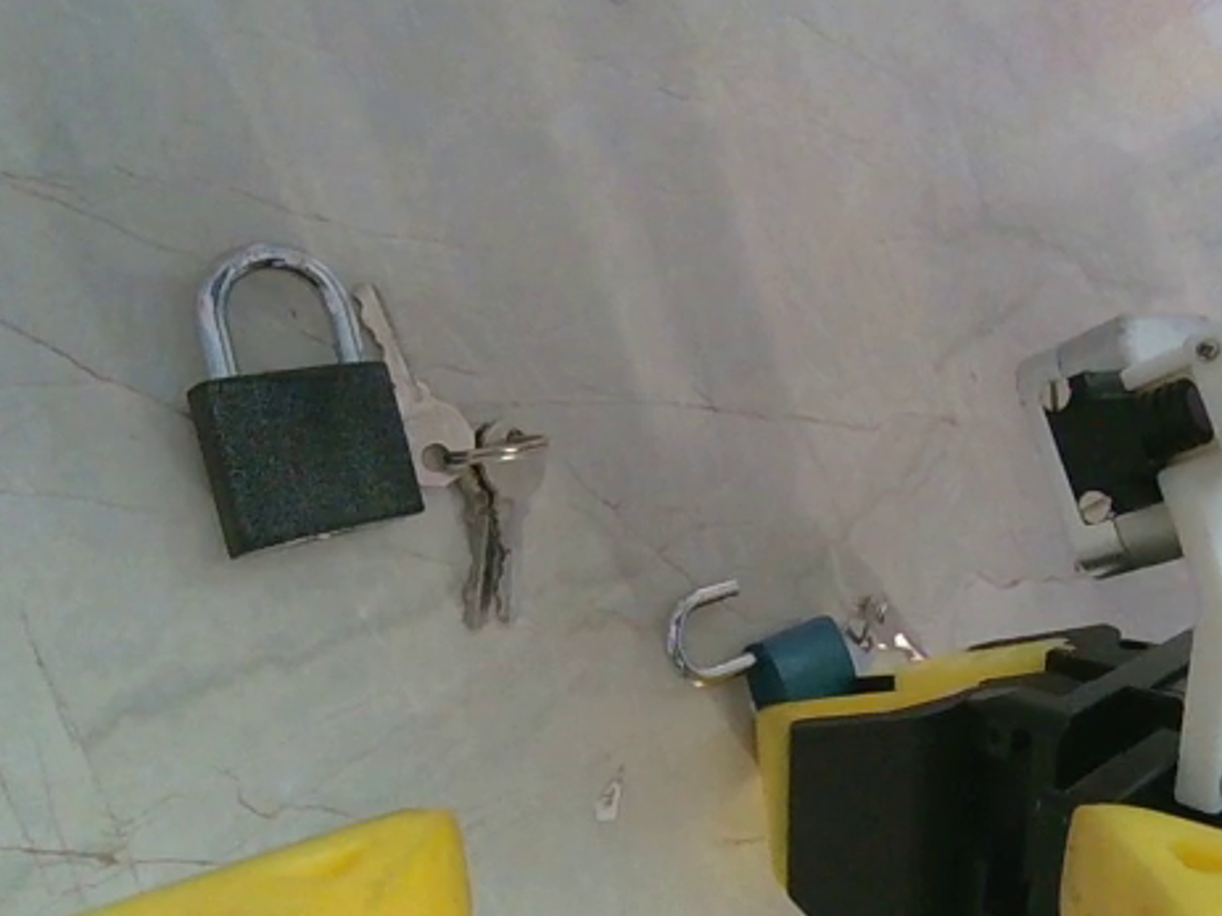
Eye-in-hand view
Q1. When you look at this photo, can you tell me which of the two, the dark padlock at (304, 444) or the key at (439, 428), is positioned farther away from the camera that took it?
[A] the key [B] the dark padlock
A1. A

